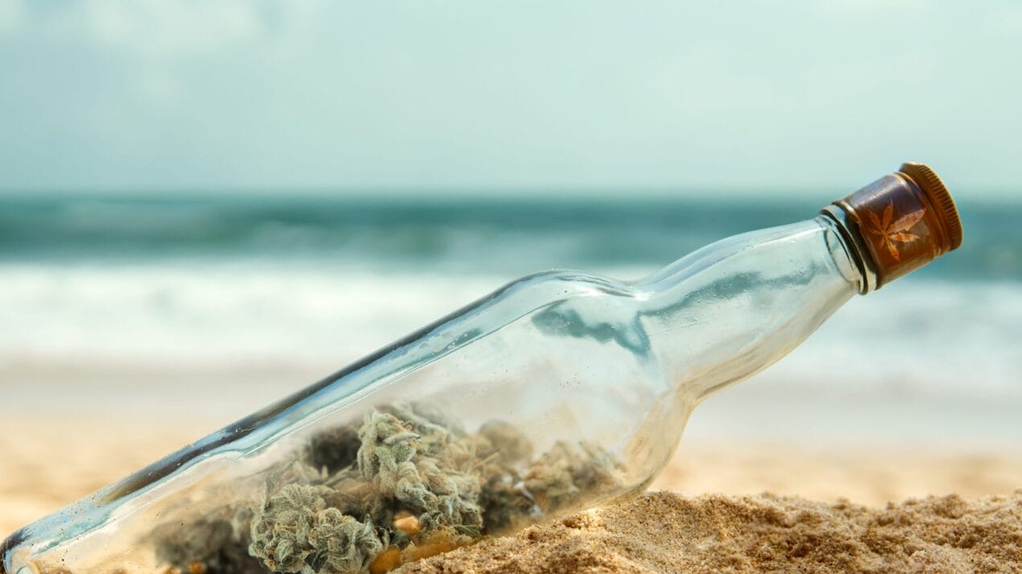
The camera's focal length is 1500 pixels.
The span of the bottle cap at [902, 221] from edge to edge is 3cm.
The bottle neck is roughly 4cm across.
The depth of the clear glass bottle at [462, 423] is 43cm.
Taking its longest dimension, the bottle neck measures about 6cm.
